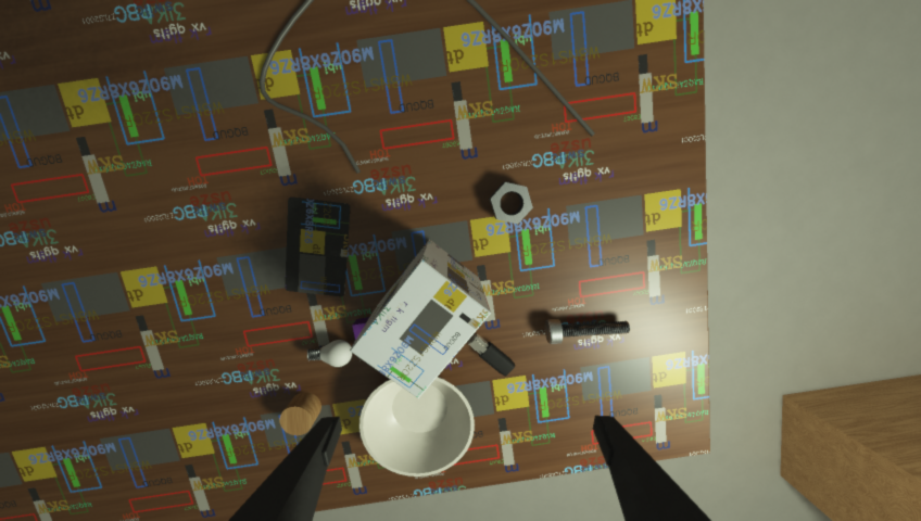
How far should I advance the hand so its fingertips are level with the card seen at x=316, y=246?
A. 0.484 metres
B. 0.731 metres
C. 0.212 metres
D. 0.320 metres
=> C
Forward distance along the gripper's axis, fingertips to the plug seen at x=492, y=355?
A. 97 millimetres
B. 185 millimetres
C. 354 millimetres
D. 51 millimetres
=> B
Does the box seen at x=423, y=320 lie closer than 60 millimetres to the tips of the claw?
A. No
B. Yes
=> A
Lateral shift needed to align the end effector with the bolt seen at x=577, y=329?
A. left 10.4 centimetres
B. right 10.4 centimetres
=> B
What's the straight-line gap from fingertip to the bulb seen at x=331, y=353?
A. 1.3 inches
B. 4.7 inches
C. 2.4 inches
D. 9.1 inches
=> D
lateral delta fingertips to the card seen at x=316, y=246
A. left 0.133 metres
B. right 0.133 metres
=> A
